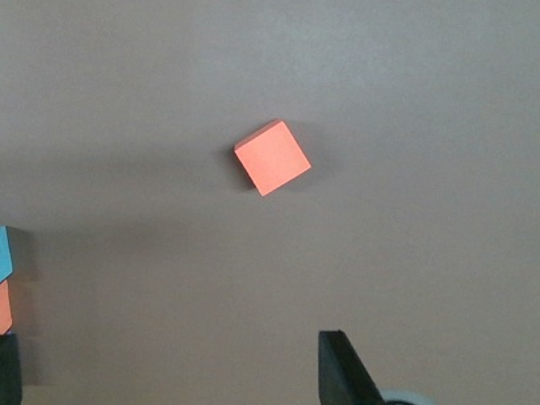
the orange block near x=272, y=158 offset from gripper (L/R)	right by 8.9 centimetres
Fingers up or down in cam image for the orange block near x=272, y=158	up
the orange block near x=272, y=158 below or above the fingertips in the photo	above
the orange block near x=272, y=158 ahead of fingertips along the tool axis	39.0 centimetres
